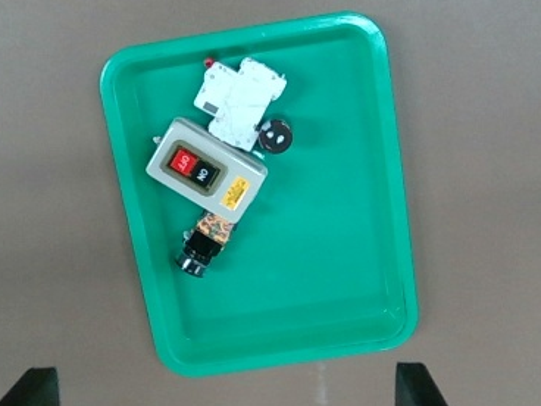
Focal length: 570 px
Let me know the depth of the point at (293, 74). (in inches) Digits only.
21
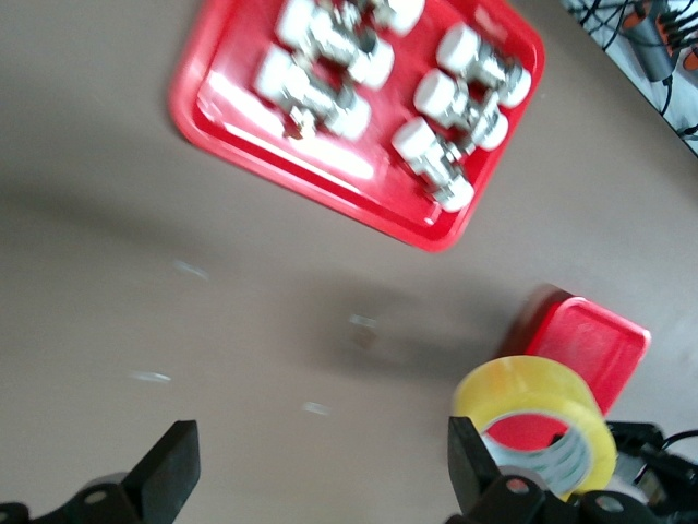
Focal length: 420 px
Let me know the depth of the point at (410, 483). (in inches) Digits only.
26
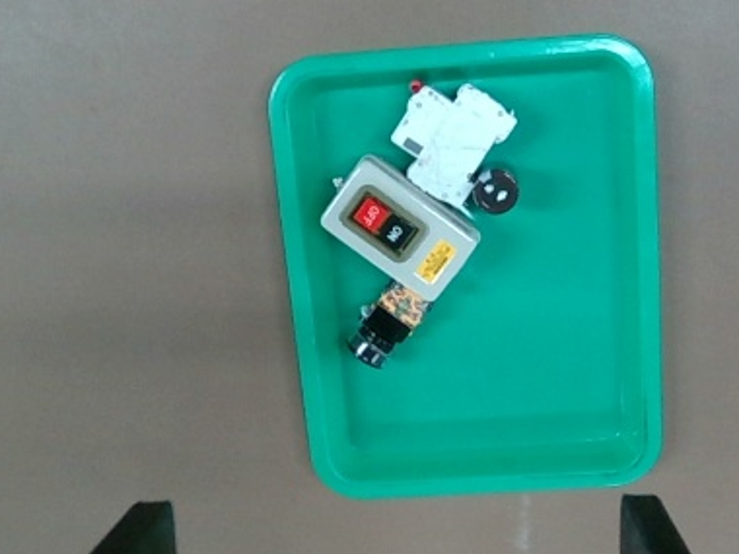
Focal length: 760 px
Let me know the depth of the point at (286, 516). (in inches) Digits only.
25
